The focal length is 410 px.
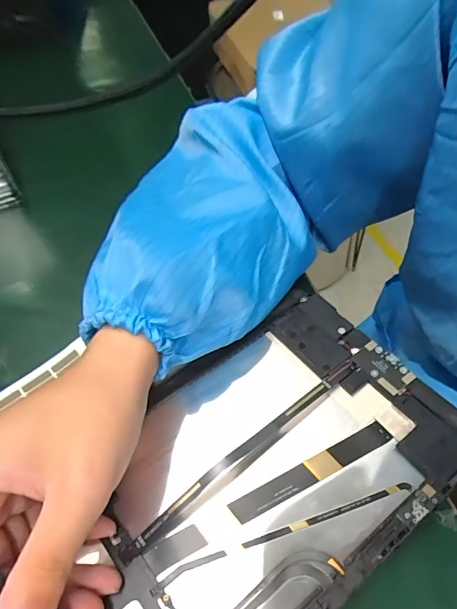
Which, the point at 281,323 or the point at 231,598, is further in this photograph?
the point at 281,323

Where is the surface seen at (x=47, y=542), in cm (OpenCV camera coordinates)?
(-6.8, 9.2, 14.9)

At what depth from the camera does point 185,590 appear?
0.172 m

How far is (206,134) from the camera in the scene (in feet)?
1.012

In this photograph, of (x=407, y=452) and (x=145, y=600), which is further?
(x=407, y=452)

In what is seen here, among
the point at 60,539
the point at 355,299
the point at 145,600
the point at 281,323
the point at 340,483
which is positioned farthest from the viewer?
the point at 355,299

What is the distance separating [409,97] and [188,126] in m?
0.150

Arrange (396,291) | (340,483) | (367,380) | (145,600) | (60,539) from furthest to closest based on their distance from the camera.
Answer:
1. (396,291)
2. (367,380)
3. (340,483)
4. (145,600)
5. (60,539)

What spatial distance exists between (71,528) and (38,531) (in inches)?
0.49

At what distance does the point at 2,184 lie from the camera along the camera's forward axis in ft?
1.289

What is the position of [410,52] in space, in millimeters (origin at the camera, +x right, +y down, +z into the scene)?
(97, -123, 234)

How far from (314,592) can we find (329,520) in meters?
0.035

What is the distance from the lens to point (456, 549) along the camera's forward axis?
178mm

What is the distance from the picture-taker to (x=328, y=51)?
27.4 centimetres

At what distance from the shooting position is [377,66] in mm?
247

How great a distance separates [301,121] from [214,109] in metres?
0.066

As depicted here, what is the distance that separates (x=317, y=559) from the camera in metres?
0.172

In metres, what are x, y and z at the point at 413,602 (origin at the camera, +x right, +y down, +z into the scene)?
(0.092, 0.147, 0.166)

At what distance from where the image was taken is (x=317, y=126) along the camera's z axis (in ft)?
0.907

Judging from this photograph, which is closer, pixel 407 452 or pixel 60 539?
pixel 60 539

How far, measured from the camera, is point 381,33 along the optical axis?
0.789ft

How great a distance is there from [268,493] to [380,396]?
8.7 centimetres
